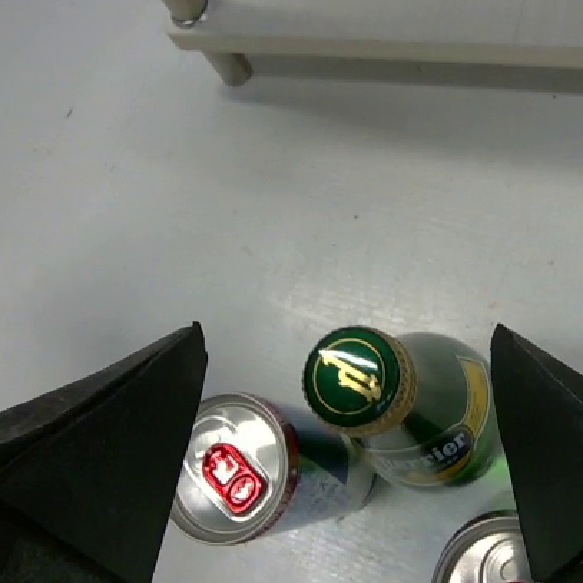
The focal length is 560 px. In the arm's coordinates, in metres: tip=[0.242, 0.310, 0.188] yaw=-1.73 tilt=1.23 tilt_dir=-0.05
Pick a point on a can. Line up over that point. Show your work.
Can: pixel (265, 470)
Where the gripper would land: (345, 343)
Offset right in the image ≈ -0.044 m
Offset up in the image ≈ -0.032 m
Image right, in the arm's axes = (cos(yaw), sin(yaw)) = (cos(-1.73), sin(-1.73)) = (-0.159, -0.987)
Image up, in the arm's axes = (-sin(yaw), cos(yaw)) = (0.987, -0.159)
Move = offset right × image right + offset up × image up = -0.044 × (-0.159, -0.987) + (-0.032) × (0.987, -0.159) = (-0.025, 0.049) m
Target = tip + move = (0.242, 0.310) + (-0.025, 0.049) = (0.217, 0.359) m
Distance to move = √((-0.025)² + 0.049²) = 0.055 m
Lined up before moving (within 0.02 m)? 0.055 ≥ 0.02, so no
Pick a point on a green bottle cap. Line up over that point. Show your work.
Green bottle cap: pixel (358, 373)
Where the gripper would land: (345, 343)
Offset right in the image ≈ 0.007 m
Offset up in the image ≈ -0.010 m
Image right, in the arm's axes = (cos(yaw), sin(yaw)) = (cos(-1.73), sin(-1.73)) = (-0.159, -0.987)
Image up, in the arm's axes = (-sin(yaw), cos(yaw)) = (0.987, -0.159)
Move = offset right × image right + offset up × image up = 0.007 × (-0.159, -0.987) + (-0.010) × (0.987, -0.159) = (-0.011, -0.005) m
Target = tip + move = (0.242, 0.310) + (-0.011, -0.005) = (0.231, 0.305) m
Distance to move = √((-0.011)² + (-0.005)²) = 0.012 m
Lined up before moving (within 0.02 m)? 0.012 < 0.02, so yes
